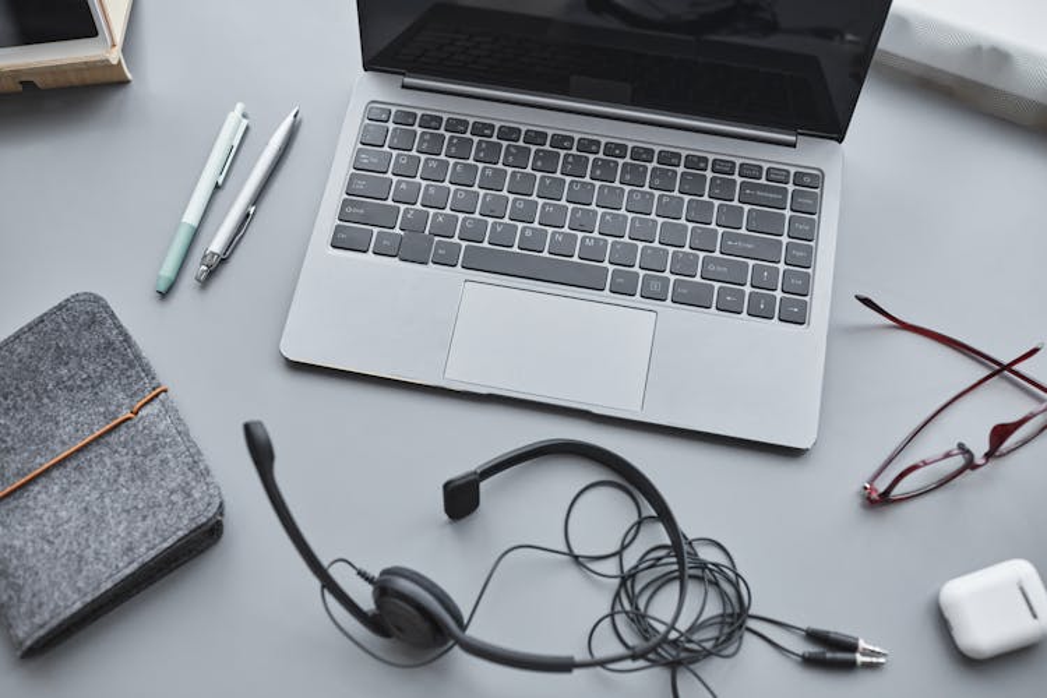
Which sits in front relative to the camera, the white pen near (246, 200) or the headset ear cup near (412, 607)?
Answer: the headset ear cup
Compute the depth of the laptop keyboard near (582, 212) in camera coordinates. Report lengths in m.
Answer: around 1.030 meters
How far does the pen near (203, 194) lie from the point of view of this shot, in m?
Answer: around 1.049 meters
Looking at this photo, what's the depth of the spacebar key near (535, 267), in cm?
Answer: around 101.5 centimeters
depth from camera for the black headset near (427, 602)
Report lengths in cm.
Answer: around 88.5 centimeters
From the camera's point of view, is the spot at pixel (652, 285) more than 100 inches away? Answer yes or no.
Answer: no
